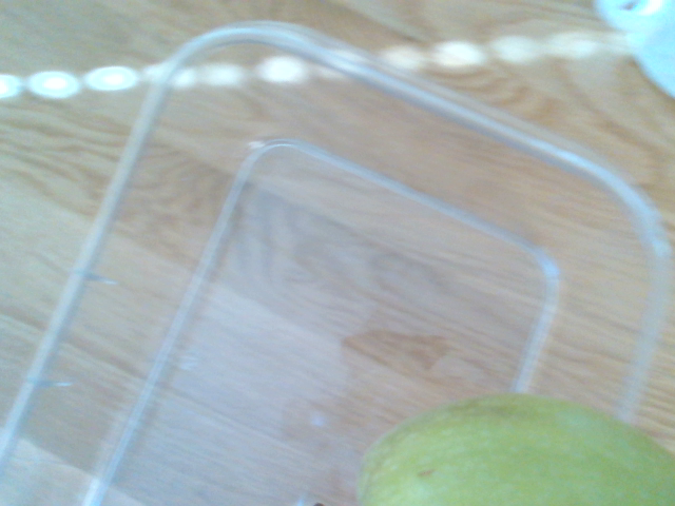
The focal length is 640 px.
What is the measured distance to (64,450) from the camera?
1.153 ft

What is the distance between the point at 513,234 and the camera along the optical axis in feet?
1.176

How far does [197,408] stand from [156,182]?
12.7cm

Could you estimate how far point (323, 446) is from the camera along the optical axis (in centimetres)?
35.1

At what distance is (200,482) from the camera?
1.149 feet

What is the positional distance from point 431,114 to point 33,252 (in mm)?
231

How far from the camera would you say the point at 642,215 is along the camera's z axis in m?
0.361

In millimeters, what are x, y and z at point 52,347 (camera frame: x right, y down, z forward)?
(-157, 55, 354)

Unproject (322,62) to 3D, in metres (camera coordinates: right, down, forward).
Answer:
(-0.009, -0.103, 0.357)

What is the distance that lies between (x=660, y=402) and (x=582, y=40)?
0.653 ft

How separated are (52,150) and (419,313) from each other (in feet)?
0.725

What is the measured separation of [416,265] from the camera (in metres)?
0.358

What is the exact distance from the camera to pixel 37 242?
0.351 meters

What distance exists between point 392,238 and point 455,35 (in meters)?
0.115

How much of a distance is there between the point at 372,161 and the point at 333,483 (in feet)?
0.586

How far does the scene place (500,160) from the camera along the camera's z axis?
35.7cm

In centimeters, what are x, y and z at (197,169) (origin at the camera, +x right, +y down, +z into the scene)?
(-7.9, -4.4, 36.1)

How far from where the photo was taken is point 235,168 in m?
0.361
